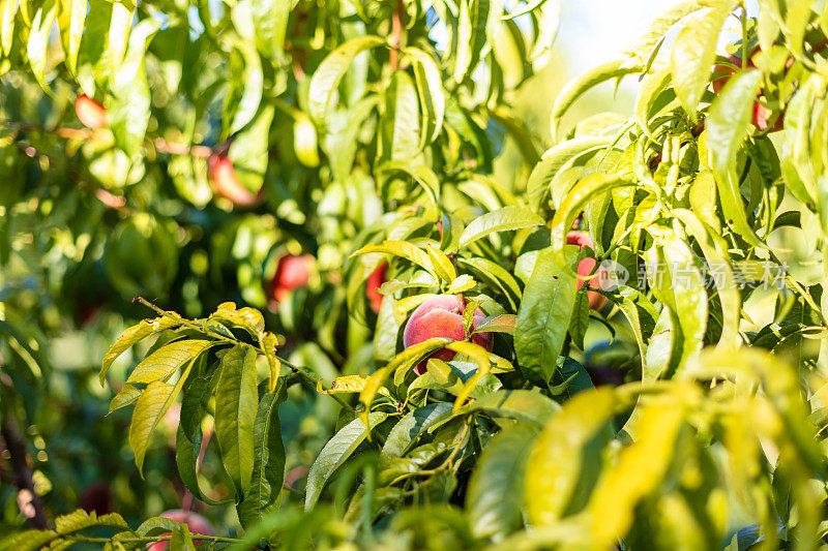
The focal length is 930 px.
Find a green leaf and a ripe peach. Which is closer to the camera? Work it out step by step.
Green leaf: at (730, 145), depth ~ 60.8 cm
Ripe peach: at (442, 326), depth ~ 79.5 cm
Compare the depths: 60.8 < 79.5
Closer: green leaf
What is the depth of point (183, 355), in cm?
72.0
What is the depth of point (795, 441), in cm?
48.1
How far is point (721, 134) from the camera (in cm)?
61.2
